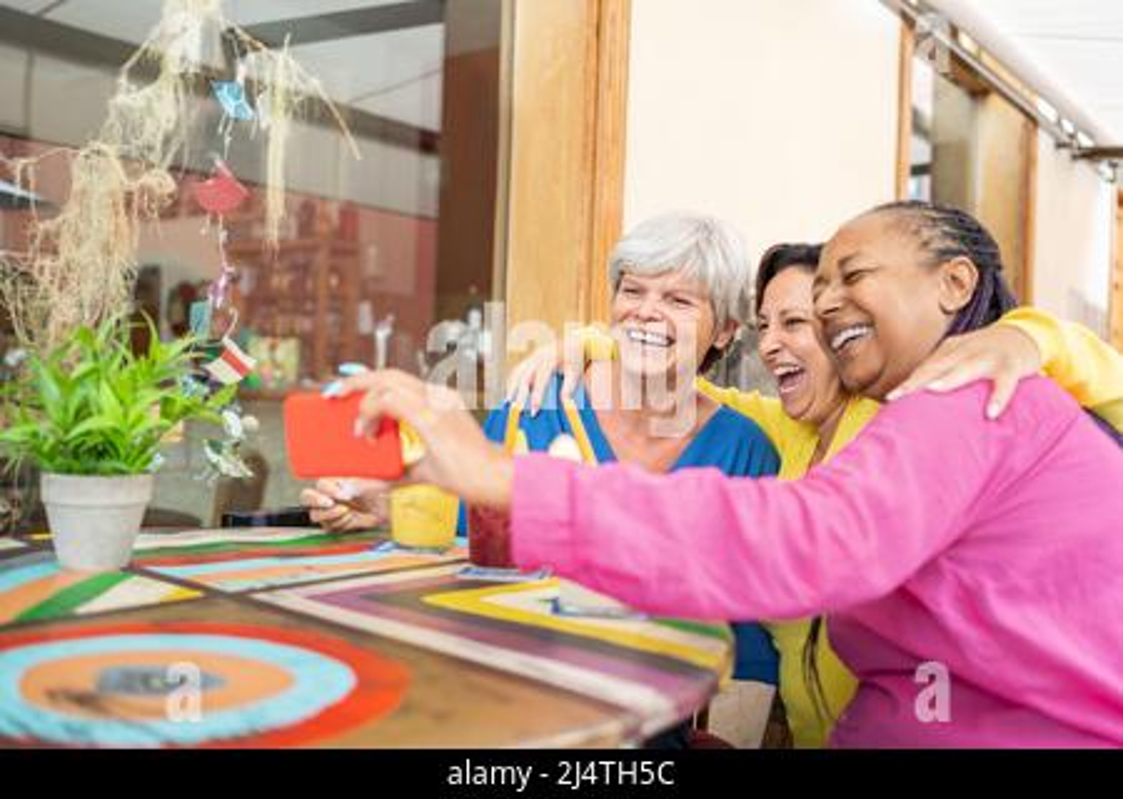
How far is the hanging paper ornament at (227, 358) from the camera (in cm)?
225.4
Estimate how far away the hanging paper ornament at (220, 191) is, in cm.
222.1
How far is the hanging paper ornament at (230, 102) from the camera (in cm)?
222.9
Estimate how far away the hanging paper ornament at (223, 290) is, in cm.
226.2
